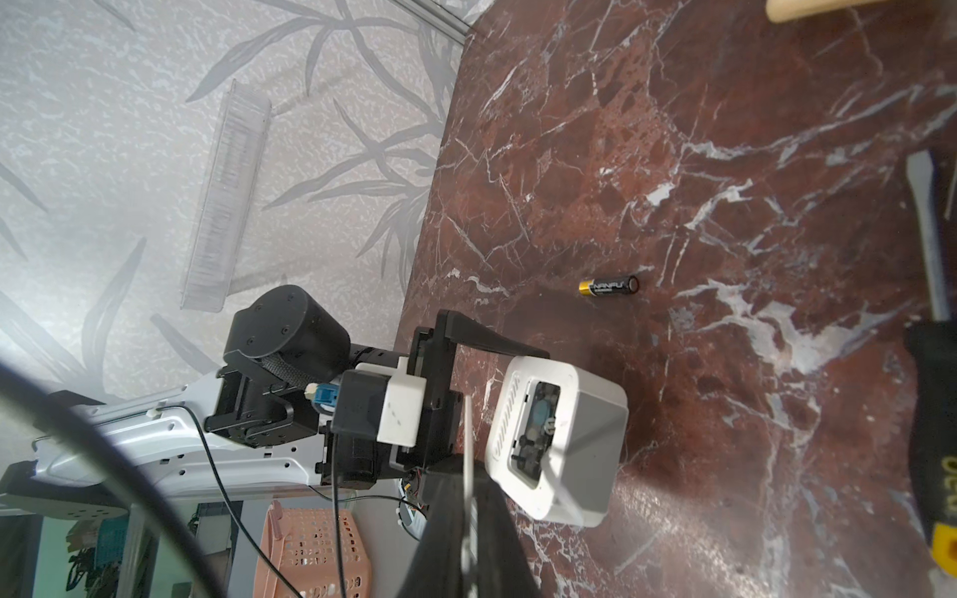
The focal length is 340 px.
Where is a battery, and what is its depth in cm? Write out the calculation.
Position in the image: (623, 285)
Edge pixels: (579, 290), (638, 283)
Size in the image = √((638 - 579)² + (290 - 283)²) = 59 px
Real size ≈ 4.9 cm
Distance from the camera = focal length · real size / size in the image = 340 · 4.9 / 59 = 28.2 cm
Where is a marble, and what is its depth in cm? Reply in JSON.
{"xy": [686, 144], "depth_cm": 25.2}
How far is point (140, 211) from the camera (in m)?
0.592
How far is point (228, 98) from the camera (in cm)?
61.4
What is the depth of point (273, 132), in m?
0.653
